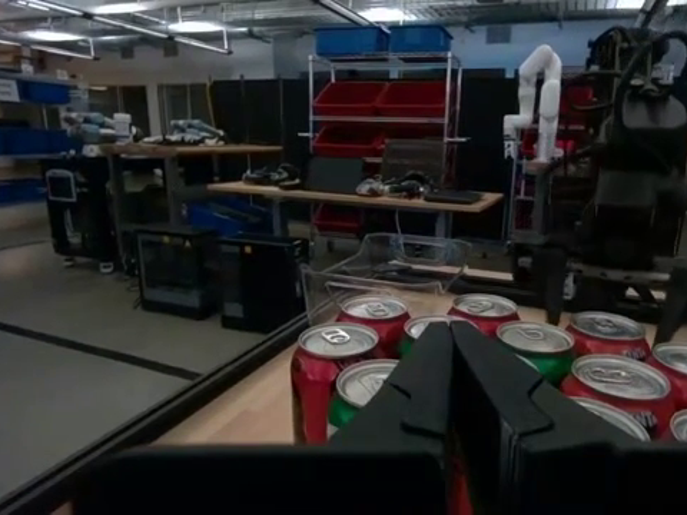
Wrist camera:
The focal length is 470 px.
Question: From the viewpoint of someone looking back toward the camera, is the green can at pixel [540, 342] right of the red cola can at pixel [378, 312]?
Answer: no

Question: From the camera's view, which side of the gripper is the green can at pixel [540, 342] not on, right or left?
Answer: left

